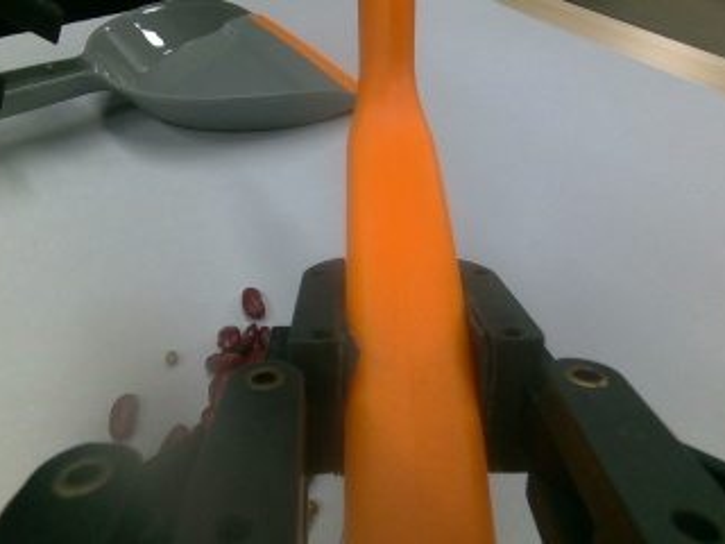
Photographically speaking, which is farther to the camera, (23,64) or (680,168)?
(23,64)

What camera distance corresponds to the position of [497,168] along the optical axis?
26.4 cm

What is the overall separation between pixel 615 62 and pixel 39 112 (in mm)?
388

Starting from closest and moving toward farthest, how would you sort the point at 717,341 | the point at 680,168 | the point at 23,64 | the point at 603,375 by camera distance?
the point at 603,375
the point at 717,341
the point at 680,168
the point at 23,64

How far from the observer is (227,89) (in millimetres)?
324

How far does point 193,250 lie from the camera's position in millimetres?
226

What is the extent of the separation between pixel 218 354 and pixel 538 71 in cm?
28.6

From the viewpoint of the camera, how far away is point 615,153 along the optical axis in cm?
27.1

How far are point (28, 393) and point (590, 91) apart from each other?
342 millimetres

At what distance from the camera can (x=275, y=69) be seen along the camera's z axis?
339mm

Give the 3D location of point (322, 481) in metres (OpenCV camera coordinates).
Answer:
(-0.012, 0.066, 0.154)

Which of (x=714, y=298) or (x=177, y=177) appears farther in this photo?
(x=177, y=177)

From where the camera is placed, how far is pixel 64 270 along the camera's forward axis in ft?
0.718

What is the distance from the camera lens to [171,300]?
0.206 meters

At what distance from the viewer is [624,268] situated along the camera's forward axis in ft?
0.704

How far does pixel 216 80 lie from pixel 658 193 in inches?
10.92

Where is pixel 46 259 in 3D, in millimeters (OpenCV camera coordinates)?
(-147, -6, 224)

